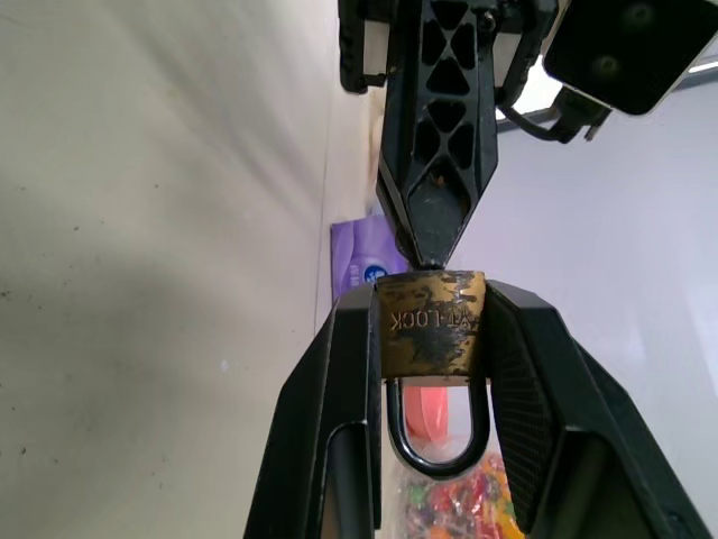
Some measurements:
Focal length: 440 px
**What's the distance from my viewpoint to the spot at (186,194)?**
Approx. 19.0 cm.

**Would the brass padlock near (432,326) be more than 20 cm from the camera in this shot? True or false?**
False.

**Is the spot at (611,62) more distant from the camera than 7 cm? True or false?**
True.

**What's the distance between the spot at (478,329) and the brass padlock near (432,326)?**
Approx. 1.0 cm.

